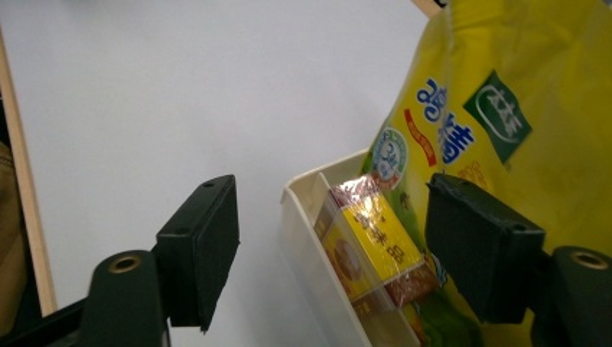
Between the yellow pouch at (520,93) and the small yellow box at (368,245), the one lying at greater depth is the small yellow box.
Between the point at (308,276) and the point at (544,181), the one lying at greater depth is the point at (308,276).
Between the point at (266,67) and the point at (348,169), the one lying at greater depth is the point at (266,67).
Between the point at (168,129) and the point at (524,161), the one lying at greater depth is the point at (168,129).
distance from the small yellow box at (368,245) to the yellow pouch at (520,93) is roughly 8.5 centimeters
